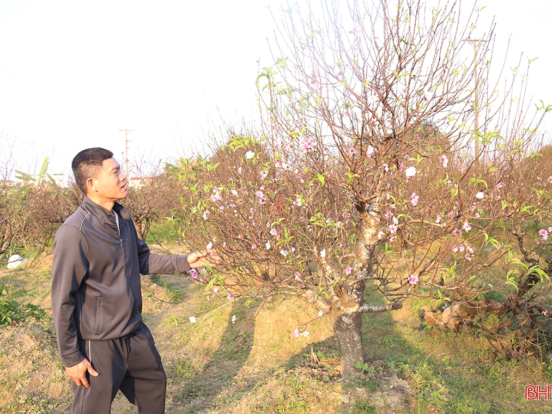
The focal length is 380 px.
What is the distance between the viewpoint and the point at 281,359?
15.8 ft

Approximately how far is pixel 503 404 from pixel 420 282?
173 cm

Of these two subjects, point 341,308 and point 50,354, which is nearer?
point 341,308

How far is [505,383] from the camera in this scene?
412 centimetres

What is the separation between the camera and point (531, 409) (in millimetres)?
3621

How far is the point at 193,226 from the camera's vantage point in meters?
4.31

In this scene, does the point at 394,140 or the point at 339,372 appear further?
the point at 339,372

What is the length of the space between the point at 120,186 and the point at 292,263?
1402mm

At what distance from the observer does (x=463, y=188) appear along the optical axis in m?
3.34

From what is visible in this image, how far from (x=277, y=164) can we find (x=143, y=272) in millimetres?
1254

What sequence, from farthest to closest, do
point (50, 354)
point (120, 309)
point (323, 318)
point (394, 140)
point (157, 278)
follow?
1. point (157, 278)
2. point (323, 318)
3. point (50, 354)
4. point (394, 140)
5. point (120, 309)

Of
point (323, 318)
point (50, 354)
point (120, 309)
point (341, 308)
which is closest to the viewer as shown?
point (120, 309)

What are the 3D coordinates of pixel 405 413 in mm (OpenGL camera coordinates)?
(937, -1504, -2823)

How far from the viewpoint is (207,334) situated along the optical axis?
5567mm

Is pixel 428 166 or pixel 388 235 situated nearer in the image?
pixel 388 235

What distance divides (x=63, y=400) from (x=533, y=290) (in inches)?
260

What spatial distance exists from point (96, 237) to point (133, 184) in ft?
30.8

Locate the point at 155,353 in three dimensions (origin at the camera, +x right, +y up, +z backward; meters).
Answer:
(-0.78, -0.94, -2.44)

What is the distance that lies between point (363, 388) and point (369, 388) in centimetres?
5

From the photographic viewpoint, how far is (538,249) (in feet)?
21.3

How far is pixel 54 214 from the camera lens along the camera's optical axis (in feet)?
33.3

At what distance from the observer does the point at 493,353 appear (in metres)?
4.70

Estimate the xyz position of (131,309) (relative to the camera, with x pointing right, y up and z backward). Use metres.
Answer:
(-0.86, -0.61, -2.26)
